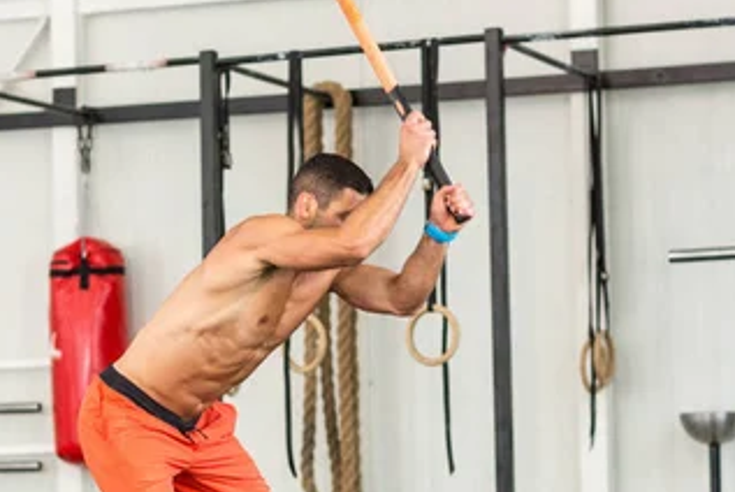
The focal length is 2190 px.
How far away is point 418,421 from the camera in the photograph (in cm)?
892

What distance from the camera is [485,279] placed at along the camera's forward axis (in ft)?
29.2

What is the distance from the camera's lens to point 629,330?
8.70 metres

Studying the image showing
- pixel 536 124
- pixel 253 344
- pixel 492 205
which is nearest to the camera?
pixel 253 344

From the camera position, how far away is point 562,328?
8.77 m

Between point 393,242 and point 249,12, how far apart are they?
1176 mm

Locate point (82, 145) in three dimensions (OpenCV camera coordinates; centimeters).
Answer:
(-122, -43, 935)

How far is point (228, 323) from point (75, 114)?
14.4 ft

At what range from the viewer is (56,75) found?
26.9ft

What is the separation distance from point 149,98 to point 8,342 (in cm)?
123

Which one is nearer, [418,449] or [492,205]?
[492,205]

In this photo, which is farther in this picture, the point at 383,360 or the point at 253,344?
the point at 383,360

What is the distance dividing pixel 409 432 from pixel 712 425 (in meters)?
1.32

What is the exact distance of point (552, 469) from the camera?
8737mm

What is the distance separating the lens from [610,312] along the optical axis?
872 centimetres

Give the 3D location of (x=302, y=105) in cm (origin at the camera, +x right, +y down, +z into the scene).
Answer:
(-25, -54, 843)

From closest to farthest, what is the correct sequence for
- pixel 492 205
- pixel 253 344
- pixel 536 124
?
pixel 253 344, pixel 492 205, pixel 536 124

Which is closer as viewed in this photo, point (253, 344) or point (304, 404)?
point (253, 344)

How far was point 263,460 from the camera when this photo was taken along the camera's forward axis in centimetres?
915

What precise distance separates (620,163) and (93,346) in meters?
2.28

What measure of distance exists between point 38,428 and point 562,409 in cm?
229

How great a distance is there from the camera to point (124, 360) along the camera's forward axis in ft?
16.7

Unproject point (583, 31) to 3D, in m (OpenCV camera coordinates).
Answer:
(0.80, -0.80, 8.19)
